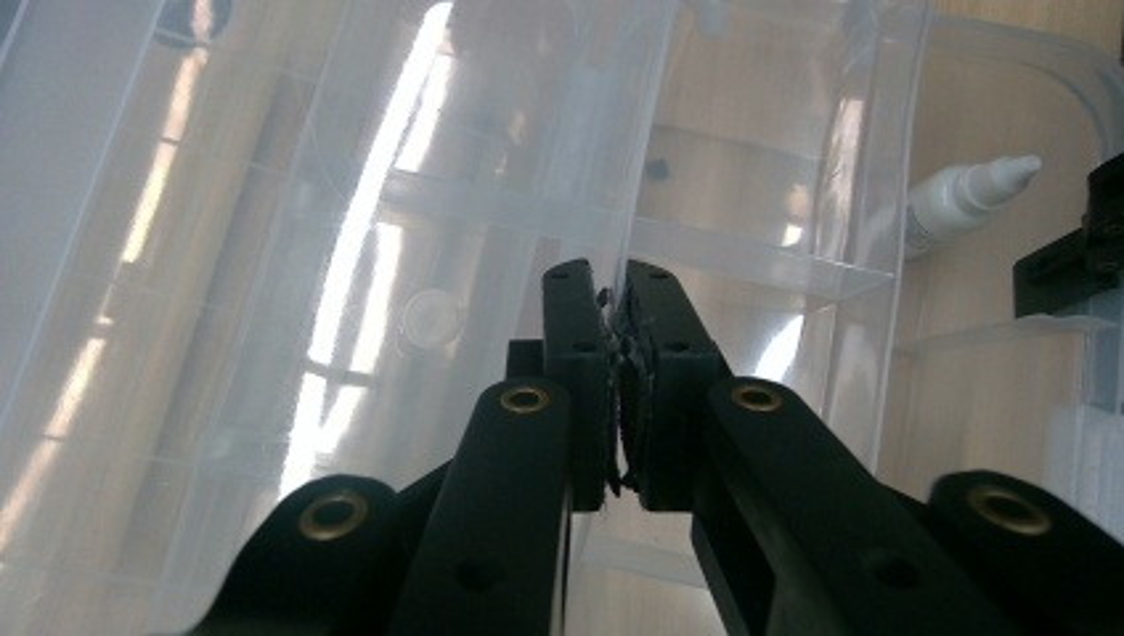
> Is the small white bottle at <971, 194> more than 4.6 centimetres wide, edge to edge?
No
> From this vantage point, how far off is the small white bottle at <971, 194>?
Close to 235 millimetres.
